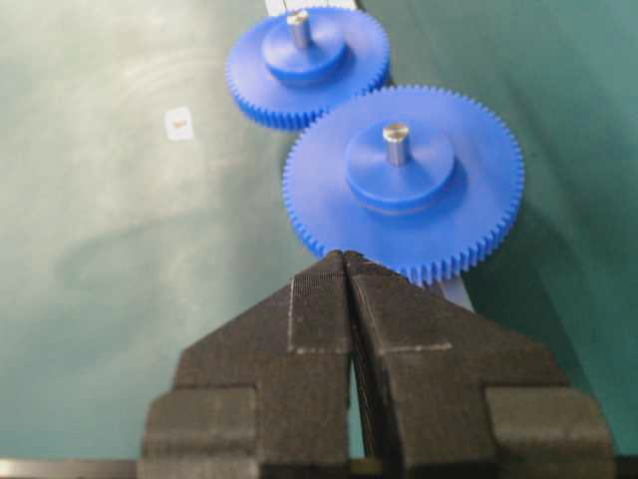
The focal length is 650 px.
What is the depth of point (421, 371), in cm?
8.8
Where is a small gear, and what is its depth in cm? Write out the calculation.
Location: (302, 62)
Opposite edges: (235, 100), (378, 23)
Span in the image = sqrt((378 - 235)^2 + (100 - 23)^2) = 162 px
True span: about 9.9 cm
Distance = focal length * true span / span in the image = 650 * 9.9 / 162 = 39.7 cm
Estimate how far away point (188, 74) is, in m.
0.48
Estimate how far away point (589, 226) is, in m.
0.35
